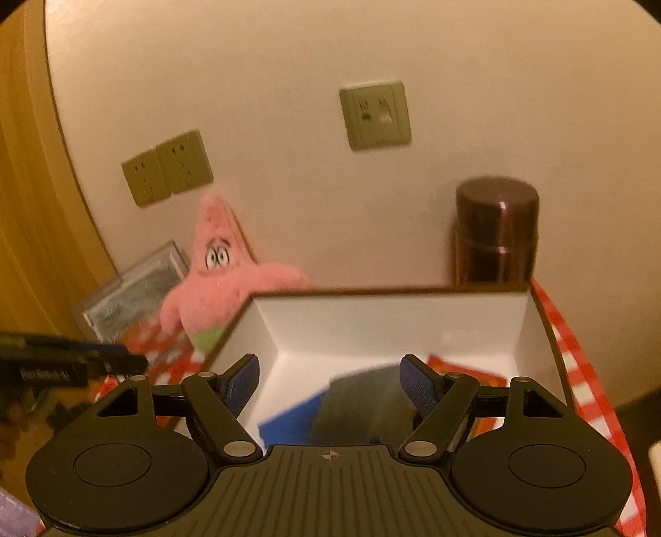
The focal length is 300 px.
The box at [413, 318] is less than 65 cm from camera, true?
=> Yes
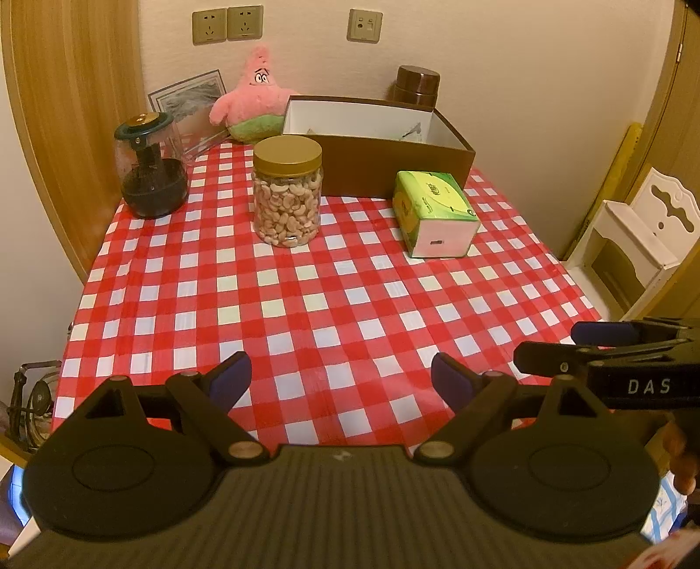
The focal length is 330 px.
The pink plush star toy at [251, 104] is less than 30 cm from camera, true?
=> No
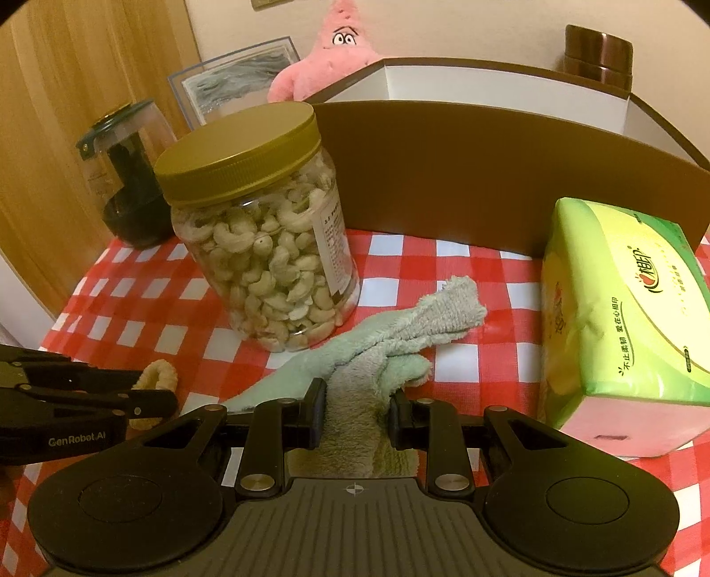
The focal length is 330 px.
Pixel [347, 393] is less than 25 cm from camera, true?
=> Yes
